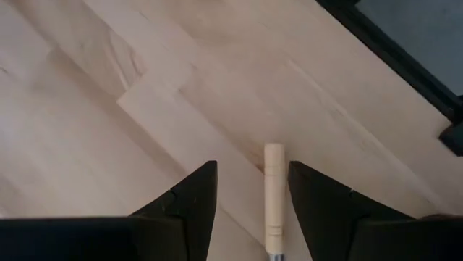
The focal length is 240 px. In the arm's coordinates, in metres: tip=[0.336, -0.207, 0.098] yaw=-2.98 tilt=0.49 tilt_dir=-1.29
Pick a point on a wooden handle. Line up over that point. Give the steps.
Wooden handle: at (273, 151)
Where the gripper would land: (252, 169)
Error right in the image ≈ 0.018 m
Error up in the image ≈ 0.015 m
Image right, in the arm's axes = (cos(yaw), sin(yaw)) = (cos(-2.98), sin(-2.98)) = (-0.987, -0.161)
Image up, in the arm's axes = (-sin(yaw), cos(yaw)) = (0.161, -0.987)
Move = error right × image right + error up × image up = 0.018 × (-0.987, -0.161) + 0.015 × (0.161, -0.987) = (-0.015, -0.018) m
Target = tip + move = (0.336, -0.207) + (-0.015, -0.018) = (0.321, -0.225) m
Length of the move = √((-0.015)² + (-0.018)²) = 0.023 m
Lined up before moving (within 0.02 m)? 0.023 ≥ 0.02, so no
